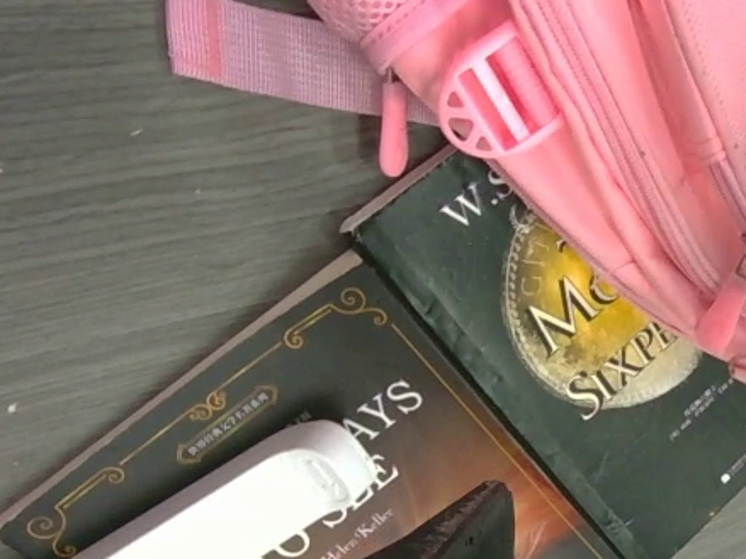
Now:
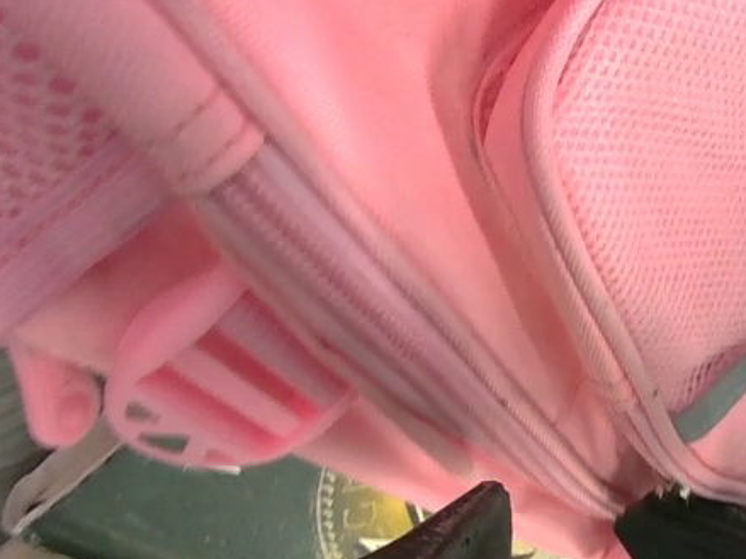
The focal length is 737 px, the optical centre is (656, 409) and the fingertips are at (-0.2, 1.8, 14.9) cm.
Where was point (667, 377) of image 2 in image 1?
[743, 142]
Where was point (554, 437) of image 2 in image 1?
[674, 202]
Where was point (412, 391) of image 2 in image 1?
[592, 119]
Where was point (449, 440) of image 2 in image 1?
[611, 178]
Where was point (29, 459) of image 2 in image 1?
[377, 179]
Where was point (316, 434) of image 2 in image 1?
[537, 142]
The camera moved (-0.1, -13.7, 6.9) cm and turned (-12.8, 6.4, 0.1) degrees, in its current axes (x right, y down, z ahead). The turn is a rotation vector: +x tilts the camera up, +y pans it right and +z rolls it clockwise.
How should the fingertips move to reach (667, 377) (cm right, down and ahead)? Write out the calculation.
In image 1: (743, 142)
Lens distortion: small
Corrected for the turn = (743, 142) rotated by (12.8, -6.4, -0.1) degrees = (665, -62)
Disparity in y = -62 − 377 = -439 px
Pixels from centre = -62 − 409 = -471 px
Depth = (focal length × move down − pixels from centre × move ahead) / disparity = (737 × (-13.7) − (-471) × 6.9) / (-439) = (-10096.9 − (-3249.9)) / (-439) = -6847 / (-439) = 15.6 cm
Right of the camera = (x − centre x) × depth / focal length = (667 − 656) × 15.6 / 737 = 0.2 cm
Down from the camera = (y − centre y) × depth / focal length = (377 − 409) × 15.6 / 737 = -0.7 cm
From the fingertips = (right, down, depth) − fingertips = (0.2, -0.7, 15.6) − (-0.2, 1.8, 14.9) = (0.4, -2.5, 0.7) cm
Between the fingers? no
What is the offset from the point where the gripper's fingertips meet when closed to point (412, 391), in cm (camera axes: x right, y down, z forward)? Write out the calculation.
In image 1: (592, 119)
Lens distortion: small
Corrected for the turn = (592, 119) rotated by (12.8, -6.4, -0.1) degrees = (493, -101)
Disparity in y = -101 − 391 = -492 px
Pixels from centre = -101 − 409 = -510 px
Depth = (focal length × move down − pixels from centre × move ahead) / disparity = (737 × (-13.7) − (-510) × 6.9) / (-492) = (-10096.9 − (-3519)) / (-492) = -6577.9 / (-492) = 13.4 cm
Right of the camera = (x − centre x) × depth / focal length = (412 − 656) × 13.4 / 737 = -4.4 cm
Down from the camera = (y − centre y) × depth / focal length = (391 − 409) × 13.4 / 737 = -0.3 cm
From the fingertips = (right, down, depth) − fingertips = (-4.4, -0.3, 13.4) − (-0.2, 1.8, 14.9) = (-4.2, -2.1, -1.5) cm
Between the fingers? no
